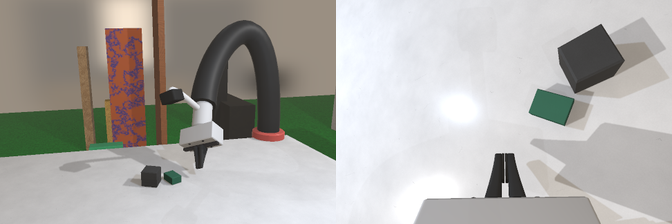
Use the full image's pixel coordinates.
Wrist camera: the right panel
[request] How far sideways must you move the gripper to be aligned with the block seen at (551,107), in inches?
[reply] right: 1.5 in
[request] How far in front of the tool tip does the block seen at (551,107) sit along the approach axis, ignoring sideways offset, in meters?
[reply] 0.018 m
